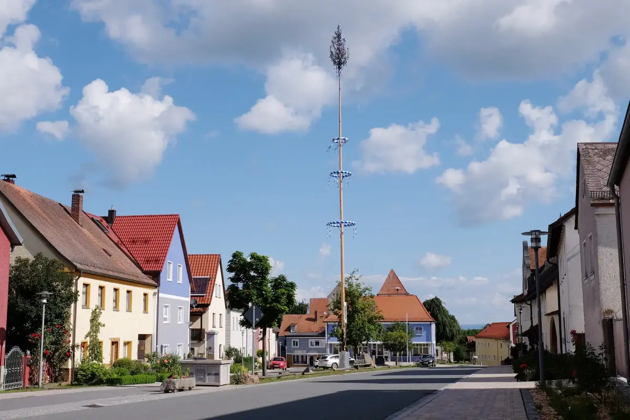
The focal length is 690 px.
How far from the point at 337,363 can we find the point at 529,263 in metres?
20.9

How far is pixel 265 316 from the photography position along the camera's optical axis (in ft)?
114

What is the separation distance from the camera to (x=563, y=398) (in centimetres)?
1332

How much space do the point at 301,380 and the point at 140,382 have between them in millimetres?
7388

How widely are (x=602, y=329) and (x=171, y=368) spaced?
1969 cm

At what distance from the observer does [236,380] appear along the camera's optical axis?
27328mm

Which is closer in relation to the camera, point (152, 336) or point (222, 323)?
point (152, 336)

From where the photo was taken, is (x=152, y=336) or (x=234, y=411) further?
(x=152, y=336)

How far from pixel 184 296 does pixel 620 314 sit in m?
30.7

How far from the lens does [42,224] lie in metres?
33.1

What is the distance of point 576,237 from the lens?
3203 cm

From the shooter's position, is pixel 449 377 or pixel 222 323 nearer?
pixel 449 377

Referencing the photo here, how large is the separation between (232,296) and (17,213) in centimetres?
1084

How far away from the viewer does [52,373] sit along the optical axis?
1179 inches

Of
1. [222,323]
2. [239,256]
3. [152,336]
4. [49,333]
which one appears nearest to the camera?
[49,333]

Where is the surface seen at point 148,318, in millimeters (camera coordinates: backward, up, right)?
(-40656, -6442, -9826)

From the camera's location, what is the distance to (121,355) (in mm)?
36281

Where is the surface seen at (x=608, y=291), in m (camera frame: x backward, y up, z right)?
(-23.38, -2.76, 9.97)

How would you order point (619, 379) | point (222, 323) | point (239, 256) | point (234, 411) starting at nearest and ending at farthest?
point (234, 411) < point (619, 379) < point (239, 256) < point (222, 323)

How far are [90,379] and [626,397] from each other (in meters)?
22.0

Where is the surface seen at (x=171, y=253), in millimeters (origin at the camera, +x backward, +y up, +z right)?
(-44469, -2835, -9253)

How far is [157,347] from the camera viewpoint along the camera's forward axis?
41.1m

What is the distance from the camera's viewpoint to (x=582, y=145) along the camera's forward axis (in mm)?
26969
